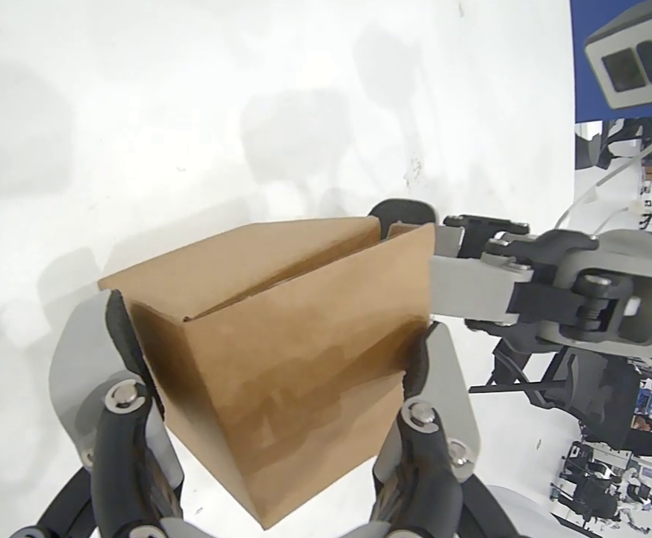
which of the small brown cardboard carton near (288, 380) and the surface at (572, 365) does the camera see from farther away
The surface at (572, 365) is the farther one.
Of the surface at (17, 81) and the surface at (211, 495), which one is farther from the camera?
The surface at (211, 495) is the more distant one.
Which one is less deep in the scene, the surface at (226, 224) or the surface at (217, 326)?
It looks like the surface at (217, 326) is nearer.
